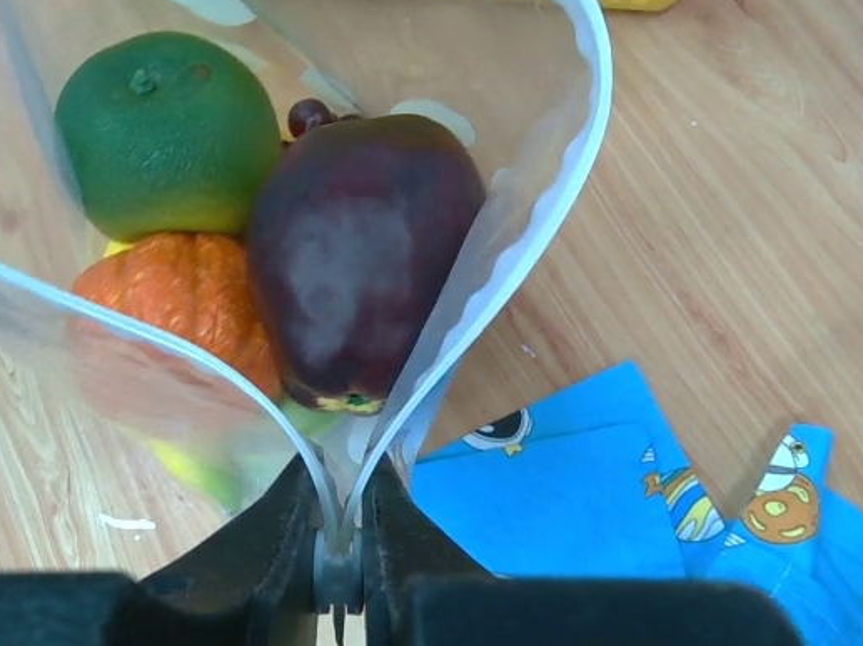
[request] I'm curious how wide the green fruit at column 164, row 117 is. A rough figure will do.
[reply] about 3 inches
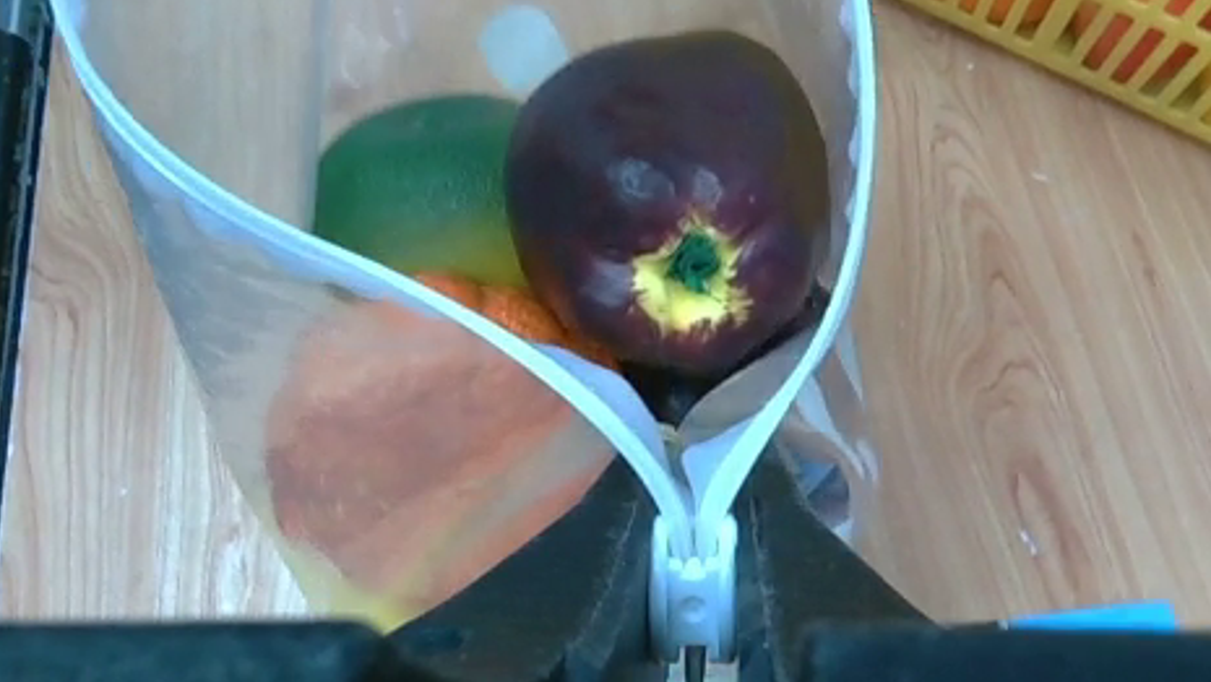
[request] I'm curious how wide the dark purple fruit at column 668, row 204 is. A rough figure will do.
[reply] about 3 inches
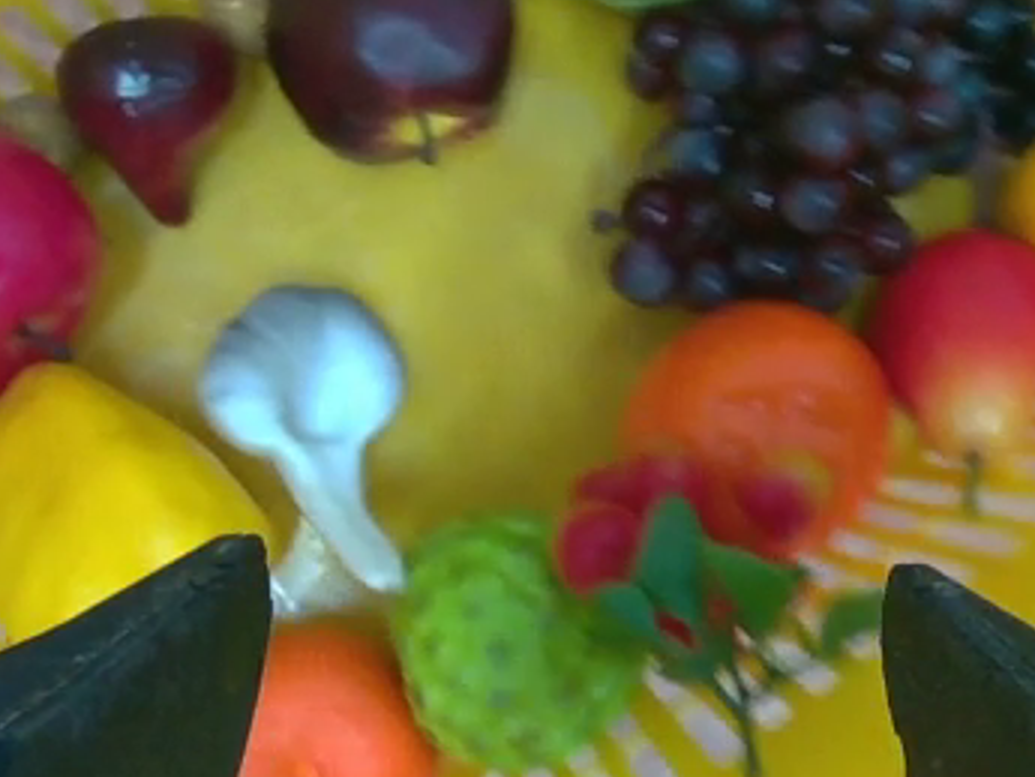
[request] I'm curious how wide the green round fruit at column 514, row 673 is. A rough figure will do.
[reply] about 2 inches
